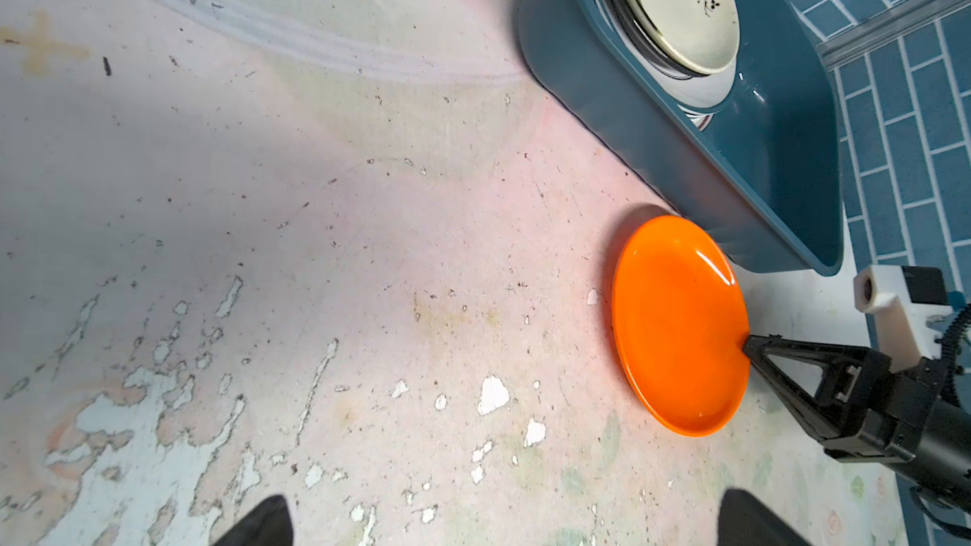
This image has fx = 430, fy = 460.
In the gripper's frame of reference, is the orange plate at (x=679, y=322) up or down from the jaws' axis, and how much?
Down 10.8cm.
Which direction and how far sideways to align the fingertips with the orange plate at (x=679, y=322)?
Right 14.3cm.
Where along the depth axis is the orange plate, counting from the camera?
34.4cm.
